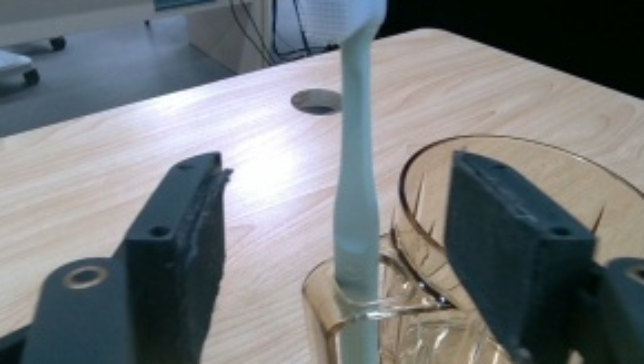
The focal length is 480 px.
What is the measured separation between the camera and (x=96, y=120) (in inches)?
14.65

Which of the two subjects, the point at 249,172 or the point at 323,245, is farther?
the point at 249,172

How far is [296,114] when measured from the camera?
401mm

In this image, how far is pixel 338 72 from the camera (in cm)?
47.7

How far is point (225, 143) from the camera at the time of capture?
1.173 feet

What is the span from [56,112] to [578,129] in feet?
5.304

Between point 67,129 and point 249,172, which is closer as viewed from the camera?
point 249,172

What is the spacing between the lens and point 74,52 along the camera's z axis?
1.990 metres

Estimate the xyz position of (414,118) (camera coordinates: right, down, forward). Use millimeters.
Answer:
(76, -53, 406)

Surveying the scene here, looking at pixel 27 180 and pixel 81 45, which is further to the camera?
pixel 81 45

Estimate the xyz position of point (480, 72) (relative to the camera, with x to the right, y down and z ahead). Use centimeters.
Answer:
(16.0, -11.1, 49.5)

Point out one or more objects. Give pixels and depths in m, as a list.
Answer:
- toothbrush [356, 152]: 0.113 m

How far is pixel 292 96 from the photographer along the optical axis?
426 millimetres

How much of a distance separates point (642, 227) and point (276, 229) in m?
0.179

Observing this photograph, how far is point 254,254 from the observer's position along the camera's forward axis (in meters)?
0.266

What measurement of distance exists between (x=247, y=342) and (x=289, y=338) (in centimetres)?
1.9

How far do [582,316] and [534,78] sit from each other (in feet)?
1.523

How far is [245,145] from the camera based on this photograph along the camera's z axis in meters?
0.357
